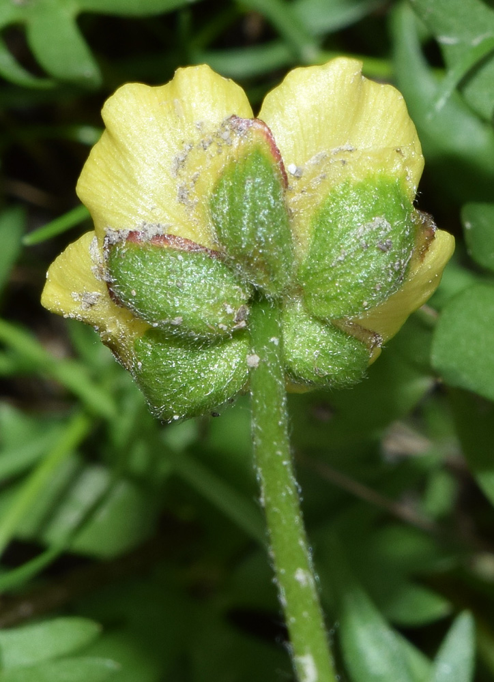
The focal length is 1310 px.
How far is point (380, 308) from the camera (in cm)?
5.4
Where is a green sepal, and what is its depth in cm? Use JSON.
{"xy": [254, 209], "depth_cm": 5.2}
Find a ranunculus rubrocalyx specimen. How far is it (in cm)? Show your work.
Location: (250, 232)
Endpoints: (46, 303), (421, 170)
Size in the image = sqrt((421 - 46)^2 + (303 - 170)^2) = 398 px
Actual size: about 1.6 cm
Depth = focal length * actual size / size in the image = 1310 * 1.6 / 398 = 5.3 cm
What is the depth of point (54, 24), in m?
0.070
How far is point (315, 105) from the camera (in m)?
0.053
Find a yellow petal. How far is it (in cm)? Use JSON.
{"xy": [338, 135], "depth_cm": 5.3}
